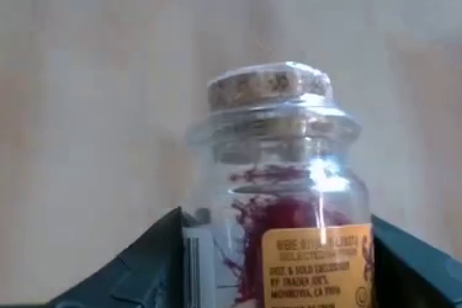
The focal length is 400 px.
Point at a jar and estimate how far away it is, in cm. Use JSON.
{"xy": [280, 251], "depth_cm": 6.9}
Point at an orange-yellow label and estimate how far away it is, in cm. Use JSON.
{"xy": [318, 259], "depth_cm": 6.9}
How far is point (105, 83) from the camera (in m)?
0.162
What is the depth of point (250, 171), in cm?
7.4
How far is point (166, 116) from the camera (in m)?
0.152
